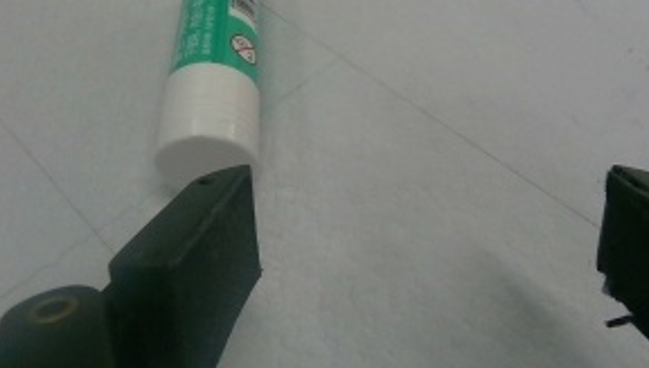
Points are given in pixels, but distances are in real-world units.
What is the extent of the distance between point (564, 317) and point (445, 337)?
0.100 ft

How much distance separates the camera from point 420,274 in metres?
0.124

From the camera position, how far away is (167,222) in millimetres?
76

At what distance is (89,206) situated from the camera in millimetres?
143

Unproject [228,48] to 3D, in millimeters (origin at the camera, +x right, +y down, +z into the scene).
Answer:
(-26, -38, 139)

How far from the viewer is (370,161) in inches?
5.67

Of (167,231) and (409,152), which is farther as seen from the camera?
(409,152)

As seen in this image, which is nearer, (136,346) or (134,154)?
(136,346)

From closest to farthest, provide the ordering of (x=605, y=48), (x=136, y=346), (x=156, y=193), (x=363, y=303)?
(x=136, y=346)
(x=363, y=303)
(x=156, y=193)
(x=605, y=48)

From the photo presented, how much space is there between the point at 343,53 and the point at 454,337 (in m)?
0.102

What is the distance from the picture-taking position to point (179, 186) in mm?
133

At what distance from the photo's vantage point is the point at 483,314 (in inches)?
4.60

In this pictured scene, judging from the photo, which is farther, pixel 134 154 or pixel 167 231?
pixel 134 154

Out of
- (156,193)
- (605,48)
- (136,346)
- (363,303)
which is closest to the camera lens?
(136,346)

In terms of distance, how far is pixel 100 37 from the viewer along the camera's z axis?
0.182 metres

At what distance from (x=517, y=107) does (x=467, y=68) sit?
22 millimetres

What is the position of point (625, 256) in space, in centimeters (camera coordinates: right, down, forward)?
(5.4, 1.3, 8.2)

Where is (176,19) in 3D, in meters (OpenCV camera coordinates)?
(-0.053, -0.060, 0.185)

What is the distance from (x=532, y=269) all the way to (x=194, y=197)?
0.087 metres

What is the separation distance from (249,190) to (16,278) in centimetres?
7.8

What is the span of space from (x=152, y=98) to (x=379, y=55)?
0.076 metres

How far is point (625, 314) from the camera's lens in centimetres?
11.4

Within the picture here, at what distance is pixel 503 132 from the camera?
14.7 centimetres
